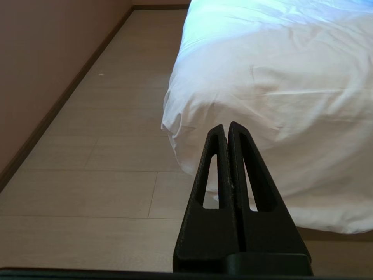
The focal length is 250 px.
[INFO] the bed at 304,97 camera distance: 364 millimeters
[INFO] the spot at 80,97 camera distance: 1379 millimeters
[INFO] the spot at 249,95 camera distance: 373 millimeters
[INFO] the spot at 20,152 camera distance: 1066 millimeters
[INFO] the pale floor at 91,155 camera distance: 1064 millimeters
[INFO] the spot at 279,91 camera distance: 372 millimeters
